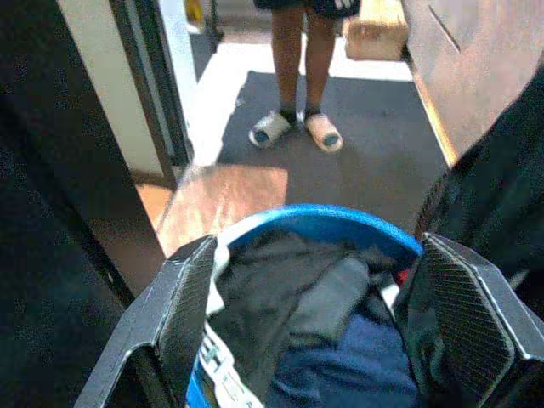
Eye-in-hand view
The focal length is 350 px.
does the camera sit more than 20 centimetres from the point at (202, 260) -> no
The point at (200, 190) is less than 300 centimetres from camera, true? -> yes
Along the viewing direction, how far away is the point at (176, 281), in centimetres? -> about 8.2 centimetres
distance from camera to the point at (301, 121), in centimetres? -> about 145.9 centimetres
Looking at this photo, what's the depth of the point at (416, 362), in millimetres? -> about 326 millimetres
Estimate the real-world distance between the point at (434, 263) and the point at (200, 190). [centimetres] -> about 110.9 centimetres
